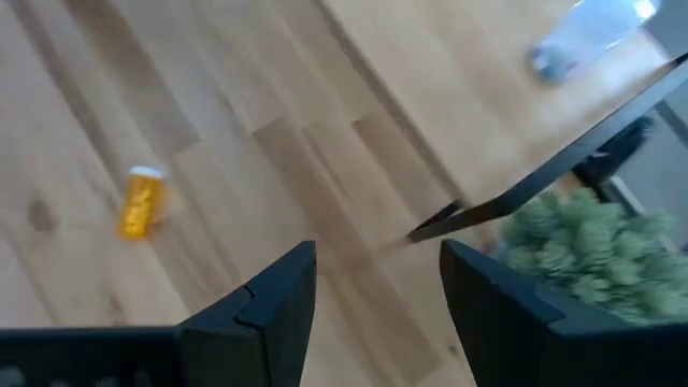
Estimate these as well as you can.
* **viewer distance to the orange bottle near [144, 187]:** 309 millimetres
